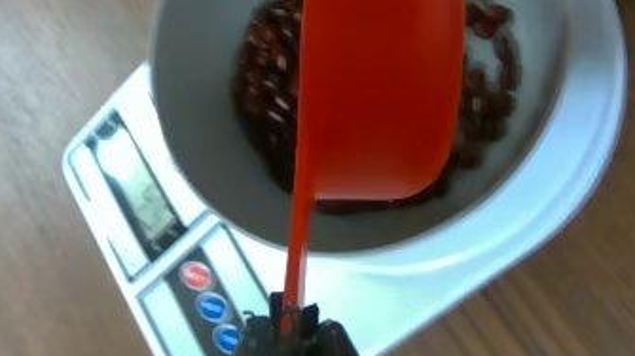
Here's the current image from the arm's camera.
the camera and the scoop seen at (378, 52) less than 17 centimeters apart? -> Yes
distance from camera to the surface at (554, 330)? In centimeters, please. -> The depth is 21.8 centimeters.
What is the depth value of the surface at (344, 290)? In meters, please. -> Around 0.221 meters.
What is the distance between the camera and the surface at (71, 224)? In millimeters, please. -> Roughly 299 millimeters from the viewpoint.
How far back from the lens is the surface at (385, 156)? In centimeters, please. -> About 10.5 centimeters.
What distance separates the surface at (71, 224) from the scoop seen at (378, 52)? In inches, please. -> That's roughly 9.5 inches.
